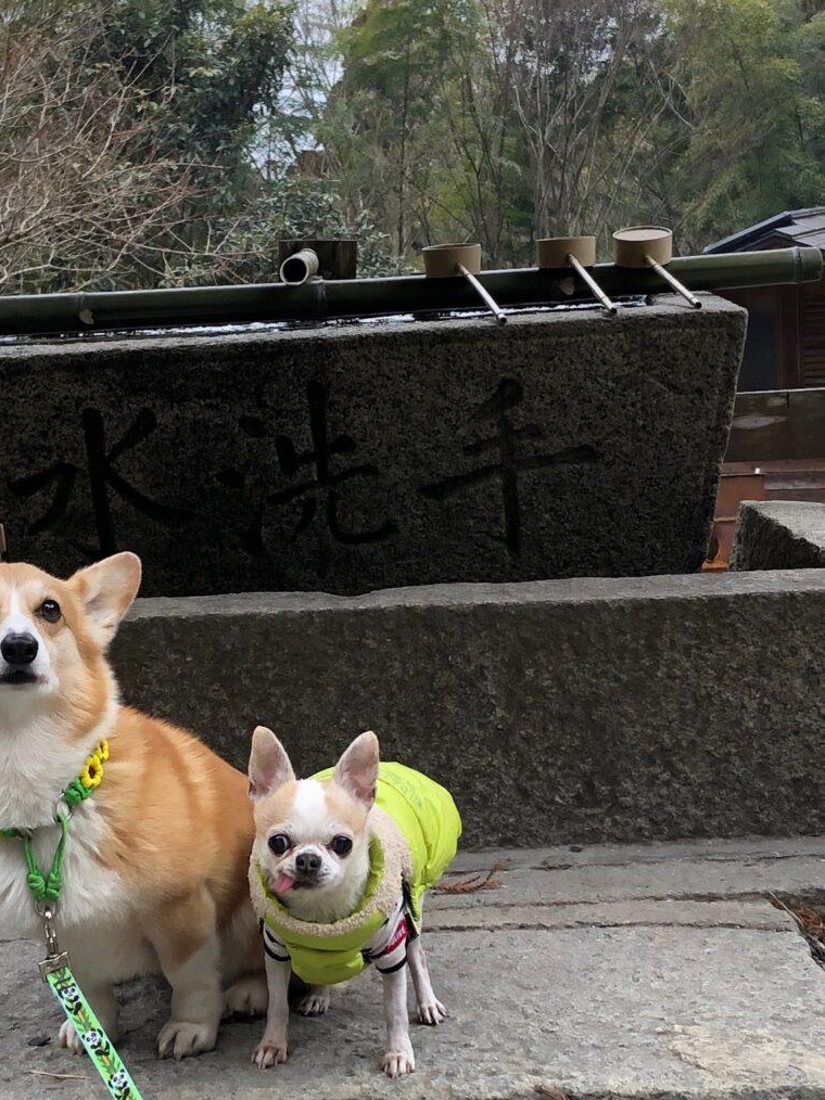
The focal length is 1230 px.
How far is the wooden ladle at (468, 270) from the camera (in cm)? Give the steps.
Opposite edges: (423, 264), (507, 318)
True span ~ 36.4 cm
Span in the image = sqrt((507 - 423)**2 + (318 - 264)**2) = 100 px
Depth = focal length * true span / span in the image = 1230 * 36.4 / 100 = 447.7 cm
